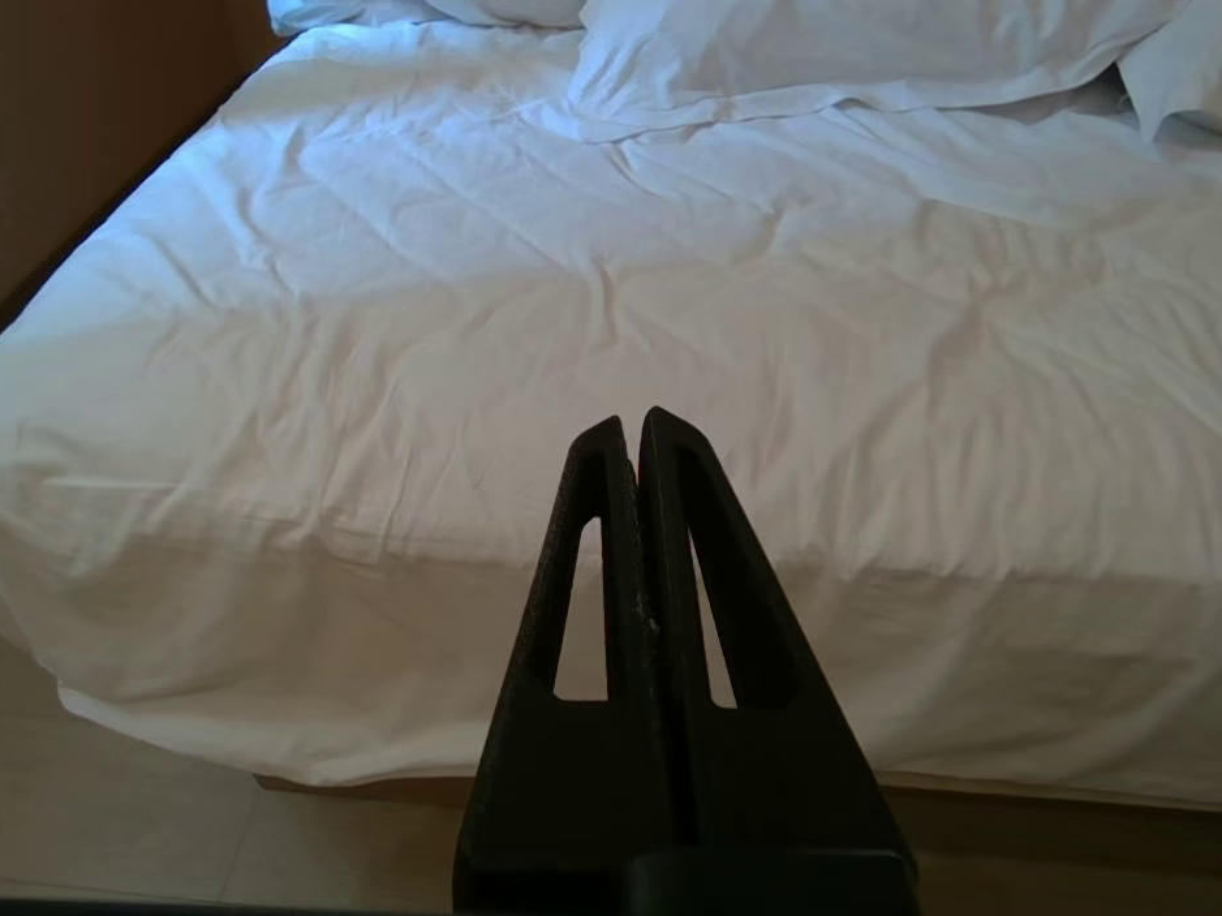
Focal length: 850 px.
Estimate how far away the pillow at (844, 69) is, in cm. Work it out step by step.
Real size ≈ 61.5 cm
Opposite edges: (577, 69), (1104, 69)
Apparent size = 1104 - 577 = 527 px
Depth = focal length * real size / apparent size = 850 * 61.5 / 527 = 99.2 cm
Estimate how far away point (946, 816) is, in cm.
95.2
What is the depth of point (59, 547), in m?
0.64
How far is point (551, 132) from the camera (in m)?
0.98
